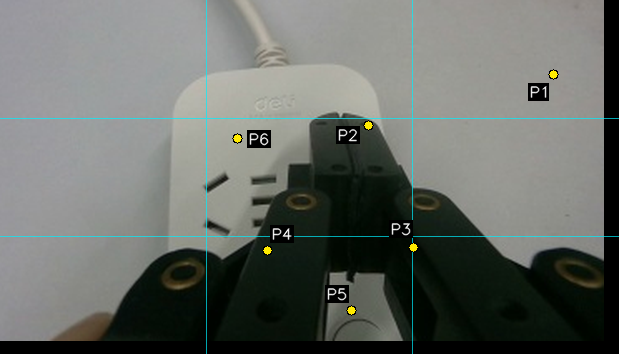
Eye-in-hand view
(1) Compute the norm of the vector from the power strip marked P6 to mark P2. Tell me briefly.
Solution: The distance is about 1.7 inches.
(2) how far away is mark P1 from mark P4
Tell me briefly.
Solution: Somewhere around 6.4 inches.
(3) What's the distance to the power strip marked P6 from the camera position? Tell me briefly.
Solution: Somewhere near 4.6 inches.
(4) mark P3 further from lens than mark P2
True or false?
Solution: false
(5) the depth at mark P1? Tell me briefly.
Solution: 6.2 inches or so.
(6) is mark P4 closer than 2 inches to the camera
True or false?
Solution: false
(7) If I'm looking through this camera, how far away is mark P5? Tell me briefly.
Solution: Maybe 3.6 inches.
